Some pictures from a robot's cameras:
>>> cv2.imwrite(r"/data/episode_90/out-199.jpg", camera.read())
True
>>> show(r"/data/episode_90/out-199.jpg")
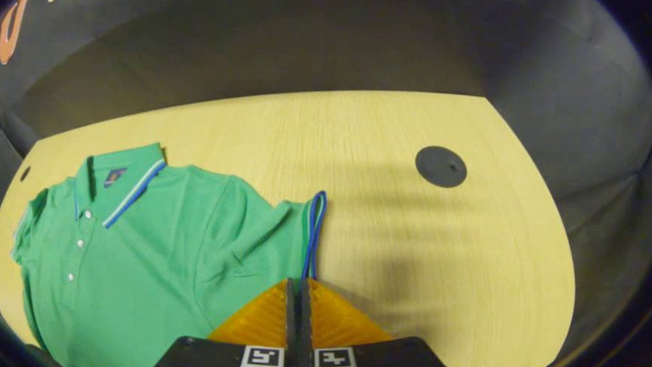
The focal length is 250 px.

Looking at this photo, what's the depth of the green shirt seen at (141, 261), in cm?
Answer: Around 16.1 centimetres.
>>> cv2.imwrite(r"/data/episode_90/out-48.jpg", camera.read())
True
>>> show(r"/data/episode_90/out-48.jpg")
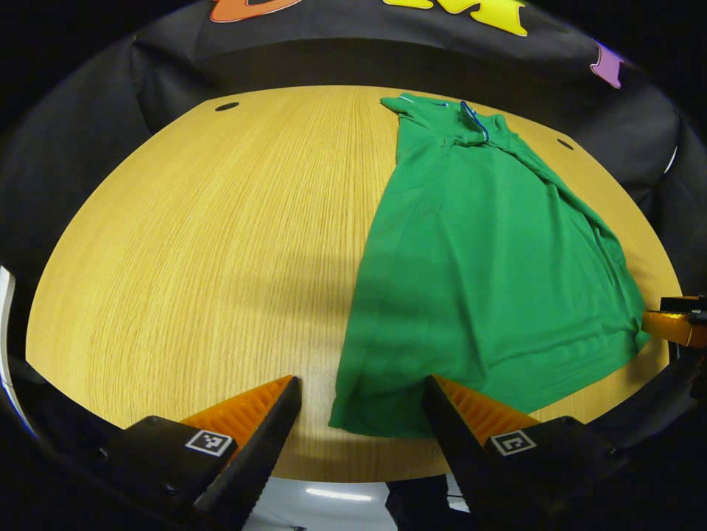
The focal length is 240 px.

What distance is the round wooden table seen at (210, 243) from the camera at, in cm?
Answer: Around 17.1 centimetres.
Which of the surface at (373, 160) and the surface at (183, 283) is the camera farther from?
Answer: My answer is the surface at (373, 160).
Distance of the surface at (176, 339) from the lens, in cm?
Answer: The surface at (176, 339) sits about 13.1 centimetres away.
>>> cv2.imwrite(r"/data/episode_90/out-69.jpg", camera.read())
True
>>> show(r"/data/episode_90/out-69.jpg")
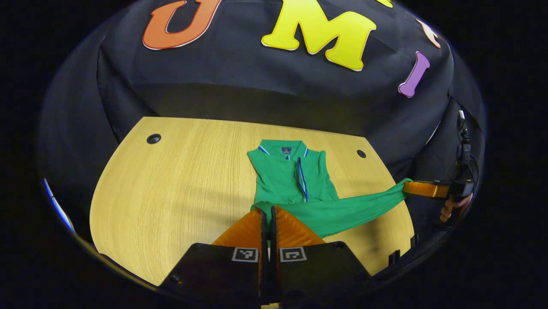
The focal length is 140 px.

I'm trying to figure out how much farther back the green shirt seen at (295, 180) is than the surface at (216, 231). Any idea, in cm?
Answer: Something like 11.8 centimetres.
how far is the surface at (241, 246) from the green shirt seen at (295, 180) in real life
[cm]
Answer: It's about 28.8 centimetres.
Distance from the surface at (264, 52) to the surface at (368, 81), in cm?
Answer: Just about 31.4 centimetres.
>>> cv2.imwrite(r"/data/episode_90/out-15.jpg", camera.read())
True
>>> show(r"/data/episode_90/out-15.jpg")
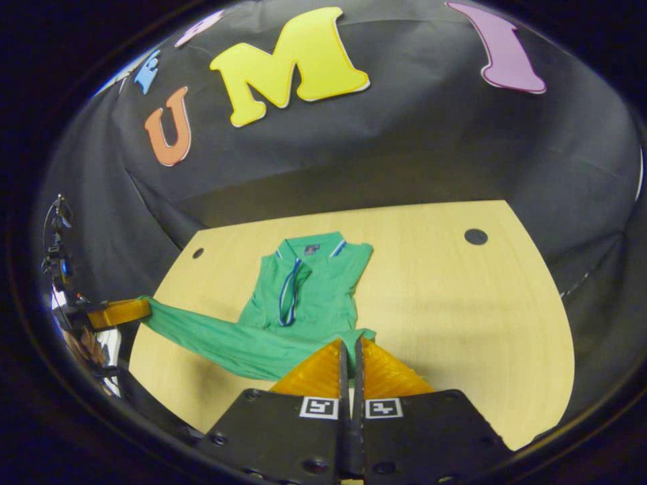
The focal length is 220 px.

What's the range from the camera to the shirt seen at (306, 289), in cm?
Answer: Its depth is about 41.6 centimetres.
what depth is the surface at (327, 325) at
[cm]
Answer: Roughly 34.1 centimetres.
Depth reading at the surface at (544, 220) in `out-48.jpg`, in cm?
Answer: The camera is 18.1 centimetres from the surface at (544, 220) in `out-48.jpg`.
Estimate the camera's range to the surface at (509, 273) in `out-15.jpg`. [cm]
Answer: Depth: 29.1 centimetres.
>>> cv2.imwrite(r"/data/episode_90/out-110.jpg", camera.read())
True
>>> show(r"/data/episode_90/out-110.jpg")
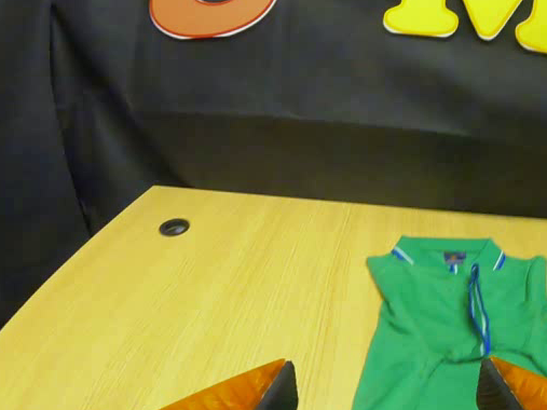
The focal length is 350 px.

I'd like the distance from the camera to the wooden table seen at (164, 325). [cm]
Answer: 39.2 centimetres from the camera.
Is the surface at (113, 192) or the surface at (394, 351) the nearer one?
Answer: It looks like the surface at (394, 351) is nearer.
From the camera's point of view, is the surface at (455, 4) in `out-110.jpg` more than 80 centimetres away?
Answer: Nope.
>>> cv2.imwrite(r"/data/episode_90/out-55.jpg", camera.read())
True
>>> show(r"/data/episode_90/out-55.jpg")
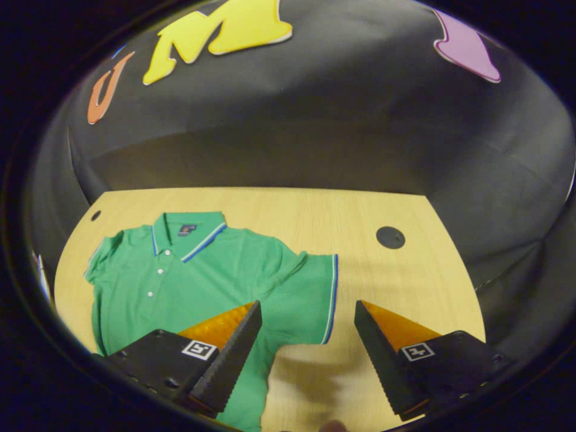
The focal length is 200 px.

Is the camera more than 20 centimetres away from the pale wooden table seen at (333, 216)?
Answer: Yep.
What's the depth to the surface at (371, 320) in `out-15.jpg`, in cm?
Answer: I'd estimate 33.3 centimetres.
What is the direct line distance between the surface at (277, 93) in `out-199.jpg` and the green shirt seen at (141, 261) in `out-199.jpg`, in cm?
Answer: They're about 28.1 centimetres apart.
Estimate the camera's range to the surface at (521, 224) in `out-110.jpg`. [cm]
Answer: Its depth is about 46.5 centimetres.
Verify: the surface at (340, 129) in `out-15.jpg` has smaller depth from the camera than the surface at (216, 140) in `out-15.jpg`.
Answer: Yep.
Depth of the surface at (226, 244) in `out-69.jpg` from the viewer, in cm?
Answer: Its depth is about 7.2 centimetres.
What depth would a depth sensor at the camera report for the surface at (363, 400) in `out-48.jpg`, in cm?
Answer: I'd estimate 11.7 centimetres.
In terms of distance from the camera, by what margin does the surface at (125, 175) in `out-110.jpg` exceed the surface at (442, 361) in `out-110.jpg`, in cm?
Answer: The surface at (125, 175) in `out-110.jpg` is 43.6 centimetres farther back.
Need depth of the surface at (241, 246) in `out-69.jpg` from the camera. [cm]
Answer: The depth is 7.3 centimetres.
